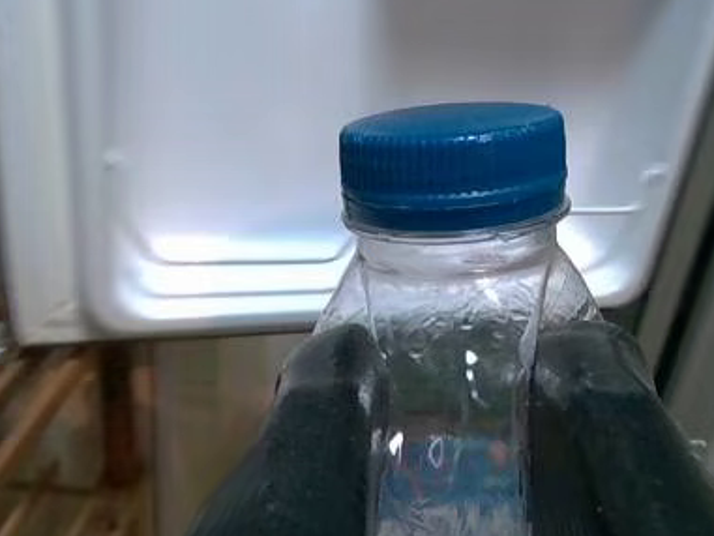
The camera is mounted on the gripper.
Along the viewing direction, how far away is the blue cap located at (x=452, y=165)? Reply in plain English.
The scene depth at the blue cap located at (x=452, y=165) is 8.4 centimetres.
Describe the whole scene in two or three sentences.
Two dark gripper fingers hold a clear plastic bottle with a blue screw cap in the foreground. Behind it is a smooth white panel with rounded corners and molded ridges, resembling the inside of a refrigerator door. Blurry brown slats are visible at the lower left.
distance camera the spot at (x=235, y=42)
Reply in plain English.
Seen from the camera, the spot at (x=235, y=42) lies at a depth of 36.1 centimetres.
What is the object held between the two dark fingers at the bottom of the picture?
It is a clear plastic bottle.
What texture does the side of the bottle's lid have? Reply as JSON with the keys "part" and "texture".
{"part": "side of the lid", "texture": "fine vertical ridges"}
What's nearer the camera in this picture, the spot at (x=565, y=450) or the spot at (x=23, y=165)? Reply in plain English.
For the spot at (x=565, y=450) versus the spot at (x=23, y=165), closer to the camera is the spot at (x=565, y=450).
